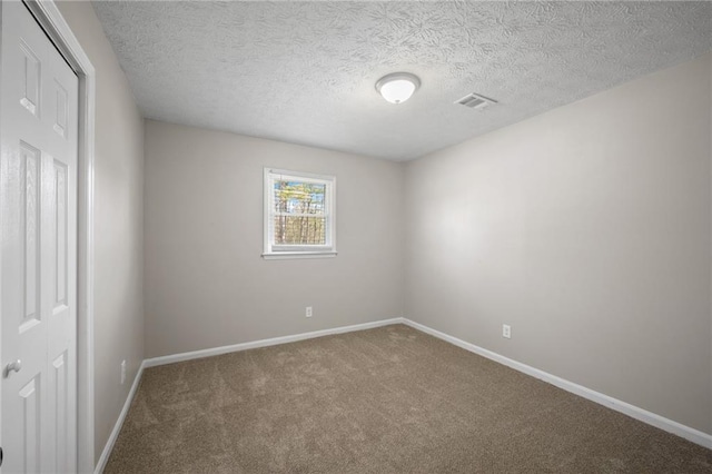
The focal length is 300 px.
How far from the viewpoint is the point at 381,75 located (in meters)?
2.27

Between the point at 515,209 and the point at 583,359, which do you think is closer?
the point at 583,359

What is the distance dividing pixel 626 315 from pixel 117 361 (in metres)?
3.77

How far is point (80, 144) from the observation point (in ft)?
4.98

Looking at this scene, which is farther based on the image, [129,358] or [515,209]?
[515,209]

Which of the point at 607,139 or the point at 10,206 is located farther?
the point at 607,139

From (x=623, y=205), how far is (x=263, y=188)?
351 centimetres

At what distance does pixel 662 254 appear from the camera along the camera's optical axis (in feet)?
7.19

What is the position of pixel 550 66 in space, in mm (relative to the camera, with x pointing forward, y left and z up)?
(2160, -1378, 1212)

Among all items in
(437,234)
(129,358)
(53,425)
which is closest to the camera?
(53,425)

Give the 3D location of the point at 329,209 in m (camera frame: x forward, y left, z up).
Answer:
(4.20, 0.36, 0.38)

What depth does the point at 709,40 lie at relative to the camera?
6.12 ft

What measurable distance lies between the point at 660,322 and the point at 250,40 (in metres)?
3.40

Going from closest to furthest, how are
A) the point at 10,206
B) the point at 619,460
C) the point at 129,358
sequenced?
the point at 10,206 → the point at 619,460 → the point at 129,358

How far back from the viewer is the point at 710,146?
1977 mm

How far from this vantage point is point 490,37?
186 cm

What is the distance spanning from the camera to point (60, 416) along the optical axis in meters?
1.36

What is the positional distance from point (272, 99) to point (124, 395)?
103 inches

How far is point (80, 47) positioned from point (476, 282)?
12.3ft

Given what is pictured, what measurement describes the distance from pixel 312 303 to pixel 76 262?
2742 mm

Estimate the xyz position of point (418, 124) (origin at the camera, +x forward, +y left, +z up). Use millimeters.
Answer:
(3232, -668, 1199)

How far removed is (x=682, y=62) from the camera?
209 centimetres

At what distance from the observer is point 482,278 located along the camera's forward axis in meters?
3.52
